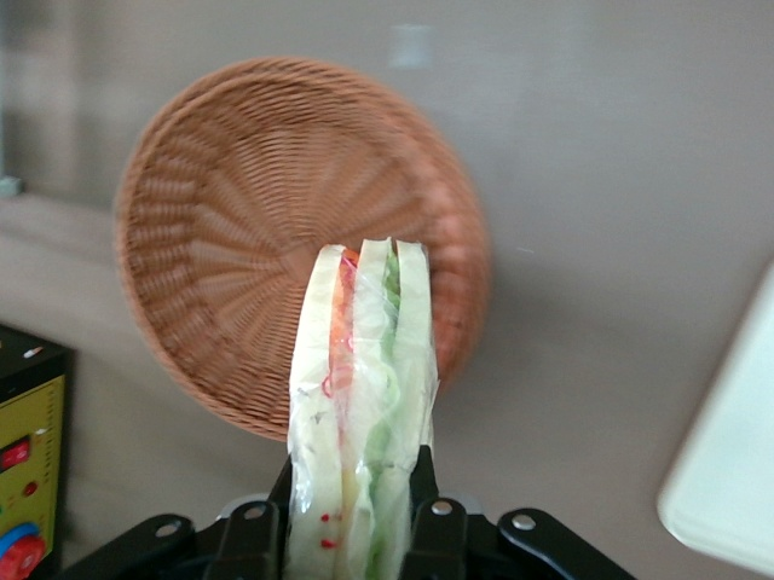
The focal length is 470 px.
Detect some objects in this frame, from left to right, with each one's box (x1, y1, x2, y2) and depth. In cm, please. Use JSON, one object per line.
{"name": "yellow black control box", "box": [0, 325, 73, 580], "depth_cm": 43.9}
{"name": "brown wicker basket", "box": [117, 58, 490, 440], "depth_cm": 39.5}
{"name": "white plastic tray", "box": [658, 266, 774, 578], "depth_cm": 38.5}

